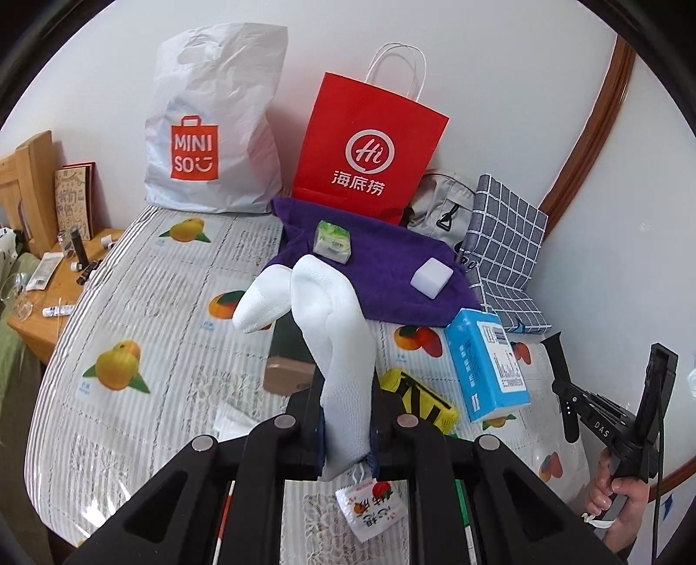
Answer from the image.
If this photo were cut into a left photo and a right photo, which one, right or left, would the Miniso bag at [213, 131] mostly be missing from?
right
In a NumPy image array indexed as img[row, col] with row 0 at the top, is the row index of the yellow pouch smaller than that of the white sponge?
no
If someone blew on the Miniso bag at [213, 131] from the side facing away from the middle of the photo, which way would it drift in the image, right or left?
right
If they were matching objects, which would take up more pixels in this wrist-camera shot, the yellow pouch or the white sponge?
the yellow pouch
